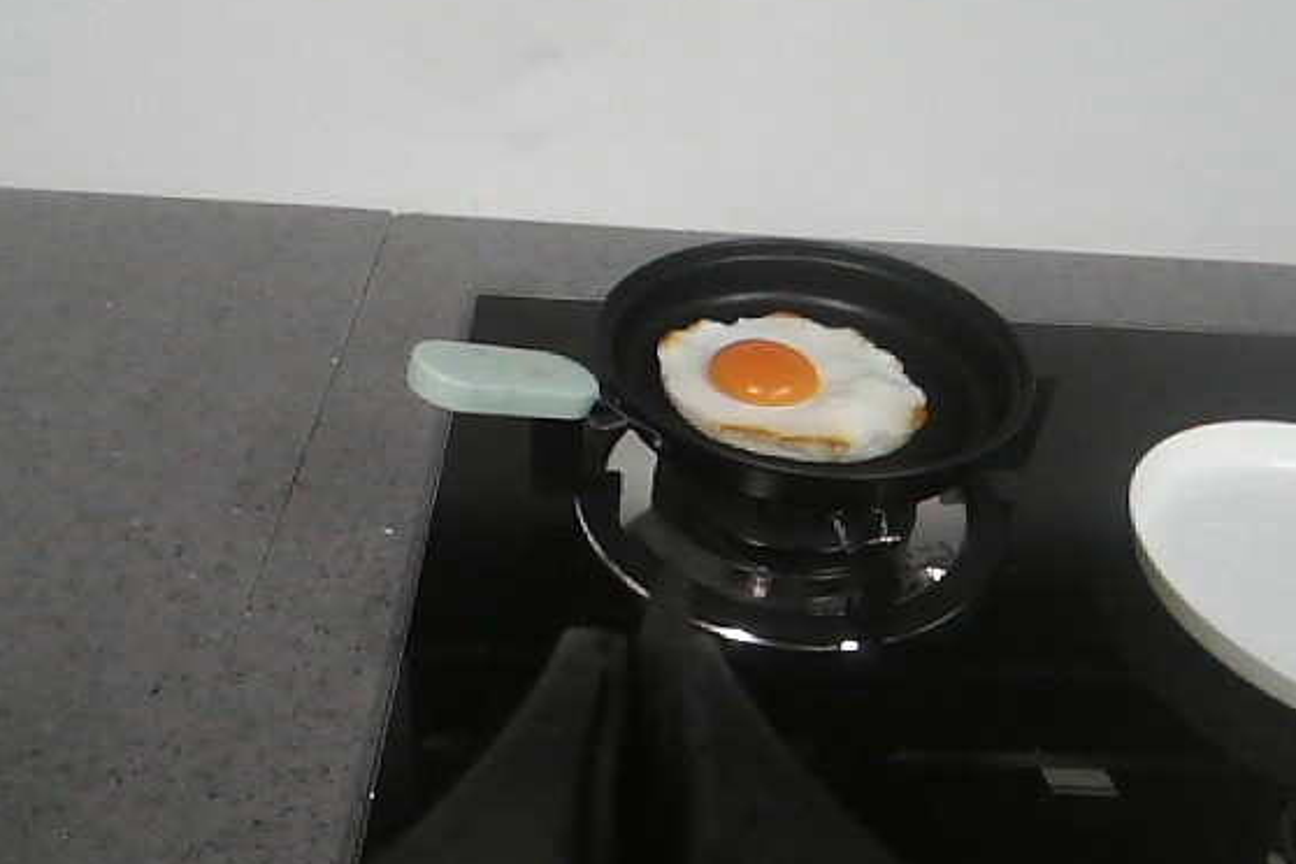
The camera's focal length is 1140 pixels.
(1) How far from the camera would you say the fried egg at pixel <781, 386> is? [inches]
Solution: 16.8 inches
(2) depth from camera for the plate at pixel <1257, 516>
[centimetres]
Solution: 49.5 centimetres
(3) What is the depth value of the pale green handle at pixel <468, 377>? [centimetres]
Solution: 35.1 centimetres
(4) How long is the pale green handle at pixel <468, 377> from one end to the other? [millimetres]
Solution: 63 millimetres
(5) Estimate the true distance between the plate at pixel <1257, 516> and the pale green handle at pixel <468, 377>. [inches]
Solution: 13.9 inches
